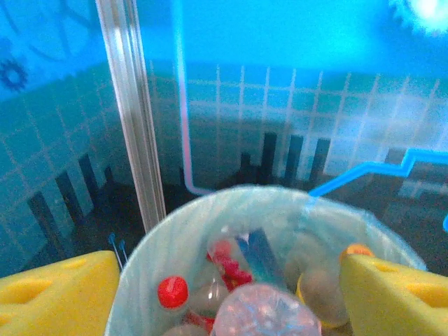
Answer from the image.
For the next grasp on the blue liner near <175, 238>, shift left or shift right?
The answer is left.
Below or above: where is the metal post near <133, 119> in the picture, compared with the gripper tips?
In the picture, the metal post near <133, 119> is above the gripper tips.
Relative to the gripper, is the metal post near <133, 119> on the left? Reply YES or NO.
YES.
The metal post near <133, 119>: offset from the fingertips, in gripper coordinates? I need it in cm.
You'd move 15.9cm left, 6.2cm down and 37.1cm forward.
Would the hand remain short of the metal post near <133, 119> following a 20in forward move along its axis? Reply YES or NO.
NO.
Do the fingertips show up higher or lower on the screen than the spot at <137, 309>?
The fingertips are higher in the picture.
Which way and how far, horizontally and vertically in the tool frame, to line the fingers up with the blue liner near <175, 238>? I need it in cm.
It's 5.6cm left and 12.8cm down in the gripper's frame.
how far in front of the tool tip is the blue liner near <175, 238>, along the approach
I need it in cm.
15.8cm more.
